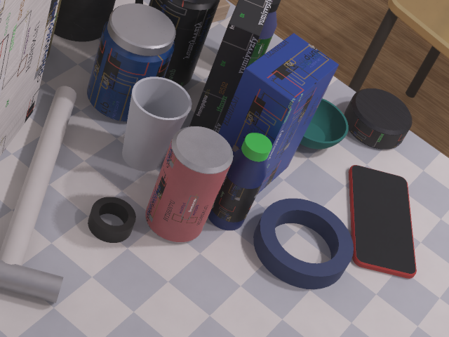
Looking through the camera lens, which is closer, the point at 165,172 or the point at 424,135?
the point at 165,172

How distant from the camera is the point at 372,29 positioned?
9.672 ft

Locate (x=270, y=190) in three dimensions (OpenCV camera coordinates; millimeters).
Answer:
(55, 26, 1202)

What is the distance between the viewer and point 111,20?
1.137m

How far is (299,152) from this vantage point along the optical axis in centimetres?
126.3

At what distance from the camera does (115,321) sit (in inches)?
39.81

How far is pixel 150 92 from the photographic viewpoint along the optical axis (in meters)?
1.142

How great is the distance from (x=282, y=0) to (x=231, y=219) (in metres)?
1.877

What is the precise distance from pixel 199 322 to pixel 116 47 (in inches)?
12.69

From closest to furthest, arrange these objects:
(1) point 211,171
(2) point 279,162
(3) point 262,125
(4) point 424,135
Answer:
(1) point 211,171
(3) point 262,125
(2) point 279,162
(4) point 424,135

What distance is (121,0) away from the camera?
1.364 metres

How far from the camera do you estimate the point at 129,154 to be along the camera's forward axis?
1149 mm

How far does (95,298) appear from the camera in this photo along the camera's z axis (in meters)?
1.023

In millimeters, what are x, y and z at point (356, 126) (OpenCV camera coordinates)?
(170, -54, 1299)

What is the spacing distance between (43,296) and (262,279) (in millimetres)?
247

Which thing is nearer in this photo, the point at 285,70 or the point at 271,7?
the point at 285,70

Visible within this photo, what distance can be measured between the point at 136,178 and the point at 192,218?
11.1 cm
